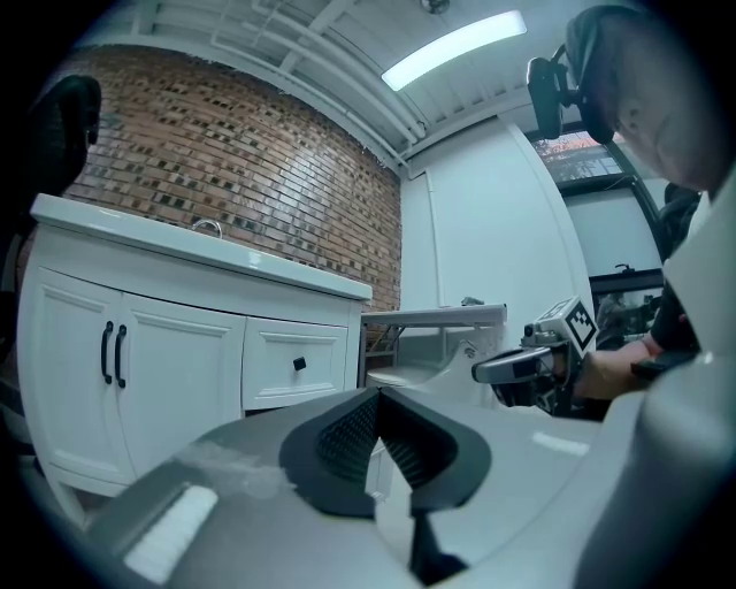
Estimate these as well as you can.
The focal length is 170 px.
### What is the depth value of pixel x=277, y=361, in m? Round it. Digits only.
0.40

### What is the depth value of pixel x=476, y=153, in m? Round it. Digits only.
1.07

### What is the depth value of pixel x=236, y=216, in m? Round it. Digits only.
0.67

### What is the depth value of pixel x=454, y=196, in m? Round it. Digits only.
1.17

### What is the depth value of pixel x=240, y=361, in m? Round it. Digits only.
0.34

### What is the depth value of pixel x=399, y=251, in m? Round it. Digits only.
1.45

